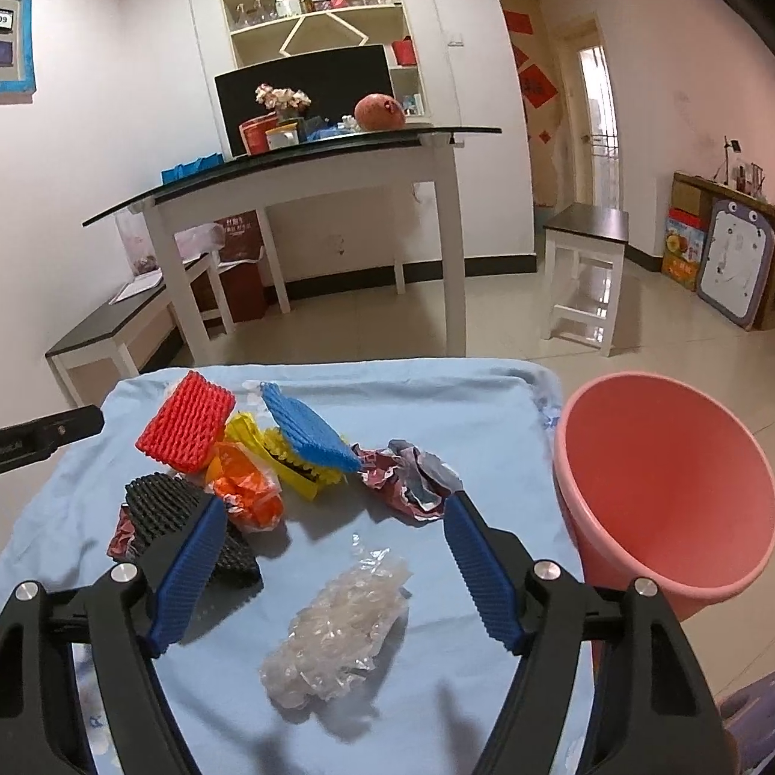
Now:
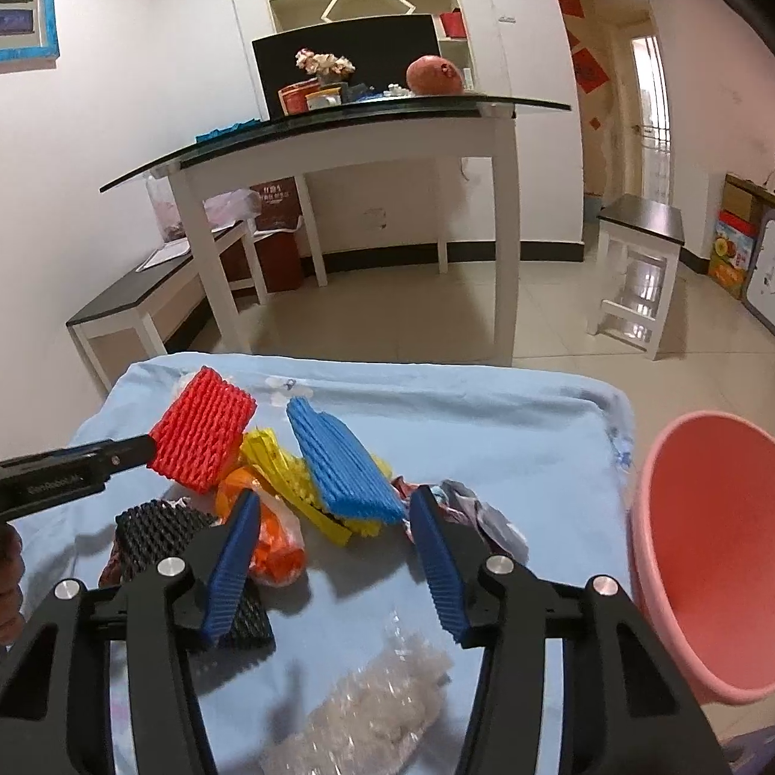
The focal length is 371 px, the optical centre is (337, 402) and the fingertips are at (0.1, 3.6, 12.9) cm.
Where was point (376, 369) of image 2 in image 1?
[334, 368]
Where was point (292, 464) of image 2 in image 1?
[268, 434]
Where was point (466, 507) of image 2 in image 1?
[407, 454]
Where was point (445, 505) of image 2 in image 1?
[391, 454]
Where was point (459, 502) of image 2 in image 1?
[401, 452]
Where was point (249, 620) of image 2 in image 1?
[239, 558]
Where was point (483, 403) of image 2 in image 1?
[424, 385]
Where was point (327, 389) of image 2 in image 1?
[293, 387]
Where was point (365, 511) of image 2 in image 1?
[328, 460]
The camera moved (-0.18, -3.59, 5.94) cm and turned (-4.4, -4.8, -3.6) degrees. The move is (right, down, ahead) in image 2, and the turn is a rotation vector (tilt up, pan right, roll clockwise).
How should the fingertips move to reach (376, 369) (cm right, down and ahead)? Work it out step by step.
Same point in image 1: (334, 368)
Lens distortion: small
Without the rotation = (334, 368) rotated by (4.4, 4.8, 3.6) degrees = (368, 340)
Shift in y = 340 - 369 = -29 px
Pixels from centre = 340 - 402 = -62 px
Depth = (focal length * move down - pixels from centre * move ahead) / shift = (371 * (-3.59) - (-62) * 5.94) / (-29) = (-1331.89 - (-368.28)) / (-29) = -963.61 / (-29) = 33.2 cm
Right of the camera = (x - centre x) * depth / focal length = (376 - 337) * 33.2 / 371 = 3.5 cm
Down from the camera = (y - centre y) * depth / focal length = (369 - 402) * 33.2 / 371 = -3.0 cm
Offset = (right, down, depth) - fingertips = (3.5, -3.0, 33.2) - (0.1, 3.6, 12.9) = (3.4, -6.6, 20.3) cm
Between the fingers? no
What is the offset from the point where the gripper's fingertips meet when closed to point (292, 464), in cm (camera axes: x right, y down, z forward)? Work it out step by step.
Same point in image 1: (268, 434)
Lens distortion: small
Without the rotation = (268, 434) rotated by (4.4, 4.8, 3.6) degrees = (299, 402)
Shift in y = 402 - 464 = -62 px
Pixels from centre = 402 - 402 = 0 px
Depth = (focal length * move down - pixels from centre * move ahead) / shift = (371 * (-3.59) - 0 * 5.94) / (-62) = (-1331.89 - 0) / (-62) = -1331.89 / (-62) = 21.5 cm
Right of the camera = (x - centre x) * depth / focal length = (292 - 337) * 21.5 / 371 = -2.6 cm
Down from the camera = (y - centre y) * depth / focal length = (464 - 402) * 21.5 / 371 = 3.6 cm
Offset = (right, down, depth) - fingertips = (-2.6, 3.6, 21.5) - (0.1, 3.6, 12.9) = (-2.7, 0.0, 8.6) cm
Between the fingers? no
